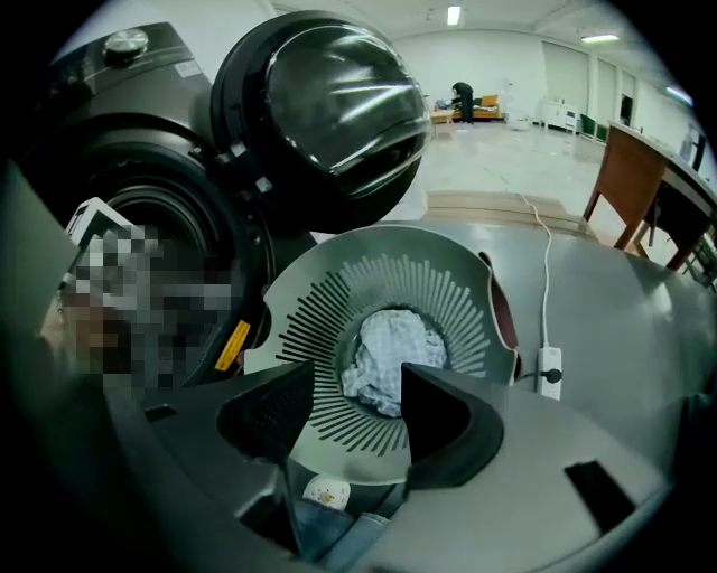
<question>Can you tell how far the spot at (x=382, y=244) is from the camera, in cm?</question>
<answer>It's 28.9 centimetres away.</answer>
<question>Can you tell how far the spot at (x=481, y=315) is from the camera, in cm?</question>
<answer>It's 19.6 centimetres away.</answer>
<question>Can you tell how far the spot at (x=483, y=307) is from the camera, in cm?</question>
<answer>It's 18.8 centimetres away.</answer>
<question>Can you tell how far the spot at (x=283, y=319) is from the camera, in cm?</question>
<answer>It's 30.1 centimetres away.</answer>
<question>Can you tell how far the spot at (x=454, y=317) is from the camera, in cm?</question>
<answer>It's 28.5 centimetres away.</answer>
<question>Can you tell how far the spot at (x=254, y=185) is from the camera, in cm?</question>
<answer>It's 21.2 centimetres away.</answer>
